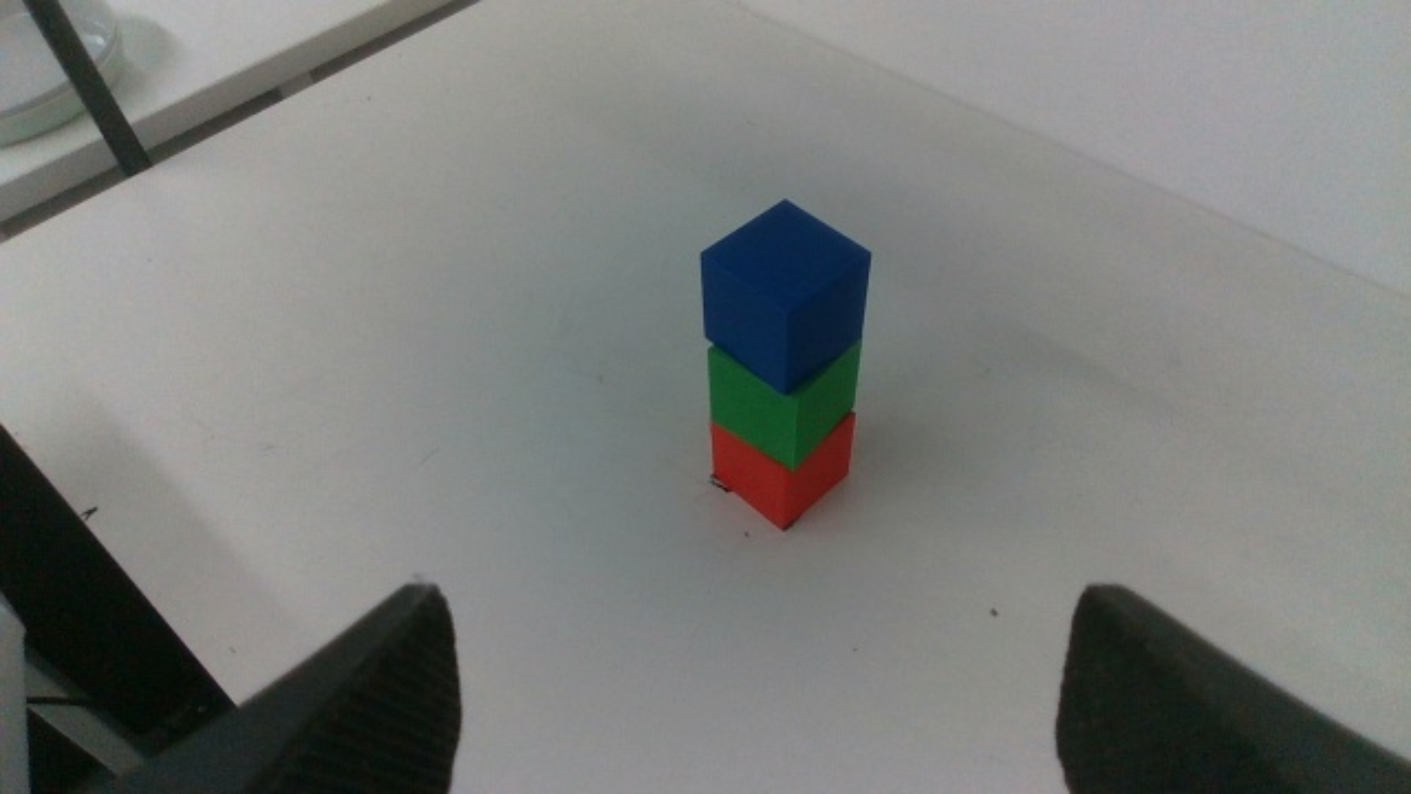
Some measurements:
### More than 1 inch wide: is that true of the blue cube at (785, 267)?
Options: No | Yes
Yes

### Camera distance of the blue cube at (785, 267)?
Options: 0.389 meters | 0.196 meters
0.389 meters

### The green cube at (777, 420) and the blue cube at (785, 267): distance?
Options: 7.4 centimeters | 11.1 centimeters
7.4 centimeters

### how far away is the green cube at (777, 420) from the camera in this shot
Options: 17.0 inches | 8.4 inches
17.0 inches

